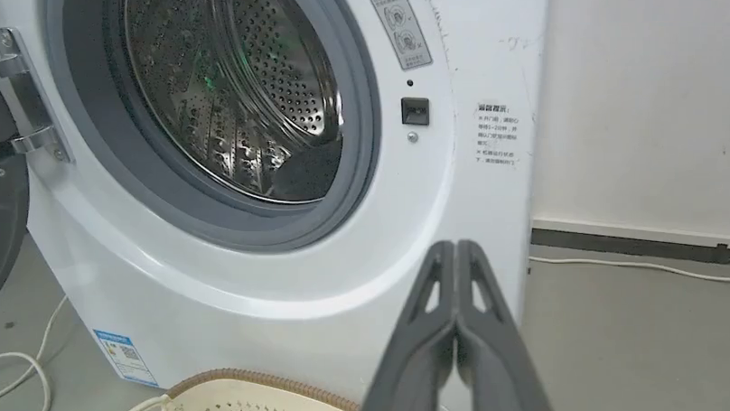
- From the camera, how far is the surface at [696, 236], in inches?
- The camera is 30.7 in from the surface at [696, 236].
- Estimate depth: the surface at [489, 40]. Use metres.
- Somewhere near 0.290 m.
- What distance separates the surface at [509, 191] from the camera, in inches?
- Somewhere near 13.2 in.
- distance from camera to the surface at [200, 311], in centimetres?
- 57.2 cm or so.
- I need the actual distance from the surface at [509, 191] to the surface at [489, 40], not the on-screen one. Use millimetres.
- Best guess: 112 mm.
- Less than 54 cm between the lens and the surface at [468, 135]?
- yes
